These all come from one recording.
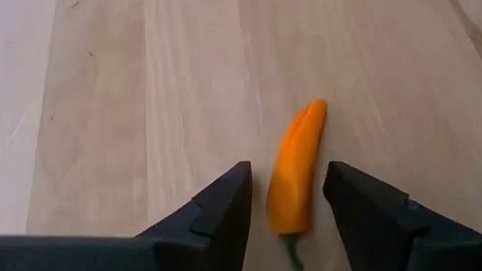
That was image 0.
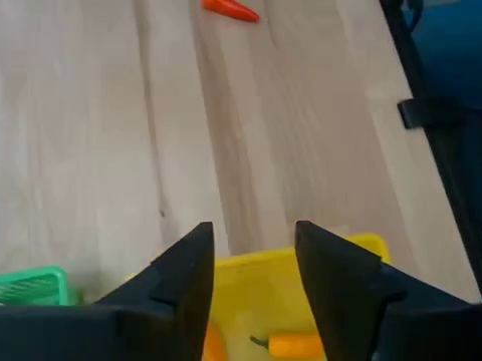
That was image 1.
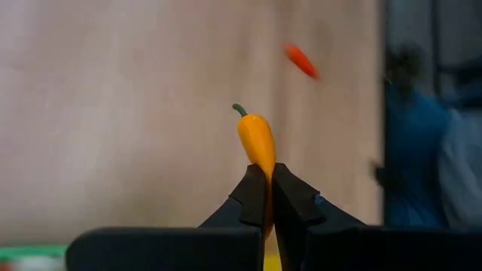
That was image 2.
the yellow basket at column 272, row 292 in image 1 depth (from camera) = 9 inches
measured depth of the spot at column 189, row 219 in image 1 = 9 inches
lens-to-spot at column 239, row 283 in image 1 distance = 9 inches
